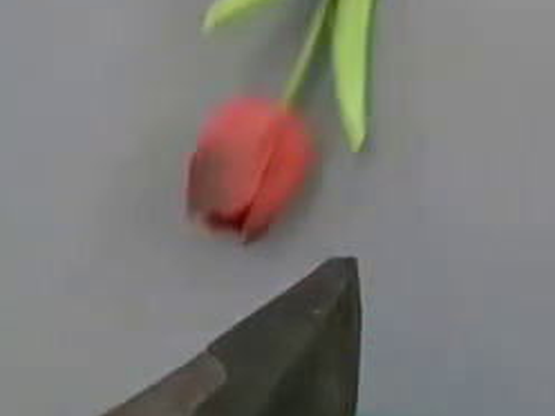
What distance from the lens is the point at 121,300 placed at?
0.832 feet

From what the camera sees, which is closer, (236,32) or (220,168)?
(220,168)

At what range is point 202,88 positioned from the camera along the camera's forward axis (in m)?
0.27

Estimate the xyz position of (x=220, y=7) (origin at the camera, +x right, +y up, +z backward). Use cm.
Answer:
(-1.8, 6.5, -24.0)

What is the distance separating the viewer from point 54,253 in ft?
0.85

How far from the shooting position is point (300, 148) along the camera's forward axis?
0.760ft

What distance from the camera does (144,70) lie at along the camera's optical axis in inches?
10.77

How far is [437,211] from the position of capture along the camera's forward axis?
0.809 ft

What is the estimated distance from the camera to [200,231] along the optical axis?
10.07 inches

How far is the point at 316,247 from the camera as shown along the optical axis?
249mm

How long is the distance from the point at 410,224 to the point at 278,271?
4.7 cm

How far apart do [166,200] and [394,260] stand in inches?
3.18

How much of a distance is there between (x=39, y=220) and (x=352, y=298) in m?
0.19

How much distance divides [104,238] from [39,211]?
2.5 cm

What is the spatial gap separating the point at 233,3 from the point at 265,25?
34 mm

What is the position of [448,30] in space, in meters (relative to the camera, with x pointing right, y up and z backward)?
(0.064, 0.067, -0.262)

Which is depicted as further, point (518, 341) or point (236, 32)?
point (236, 32)

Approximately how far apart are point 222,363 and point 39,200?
206 mm

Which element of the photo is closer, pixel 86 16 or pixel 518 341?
pixel 518 341

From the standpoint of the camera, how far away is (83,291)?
25.6 cm

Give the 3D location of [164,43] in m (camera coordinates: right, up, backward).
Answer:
(-0.040, 0.061, -0.275)
